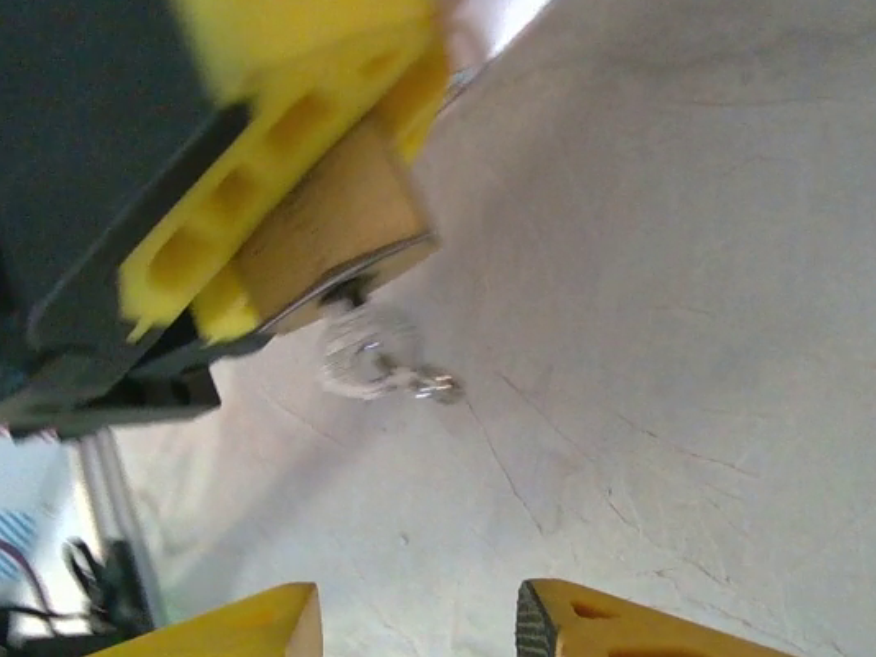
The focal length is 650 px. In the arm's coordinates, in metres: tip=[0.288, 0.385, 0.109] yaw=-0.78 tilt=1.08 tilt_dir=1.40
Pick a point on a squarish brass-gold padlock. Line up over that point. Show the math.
Squarish brass-gold padlock: at (337, 225)
Where the gripper would land: (706, 610)
Gap right in the image ~ 0.008 m (measured in the arm's xy plane; from this camera angle, the point appears left of the landing spot)
Gap up in the image ~ 0.052 m
Image right, in the arm's axes = (cos(yaw), sin(yaw)) = (cos(-0.78), sin(-0.78)) = (0.711, -0.703)
Image up, in the arm's axes = (-sin(yaw), cos(yaw)) = (0.703, 0.711)
Move = gap right * image right + gap up * image up = 0.008 * (0.711, -0.703) + 0.052 * (0.703, 0.711) = (0.042, 0.031) m
Goal = tip + move = (0.288, 0.385) + (0.042, 0.031) = (0.330, 0.416) m
Distance to move = sqrt(0.042**2 + 0.031**2) = 0.052 m
Lined up to begin with (within 0.02 m)? 0.052 >= 0.02, so no
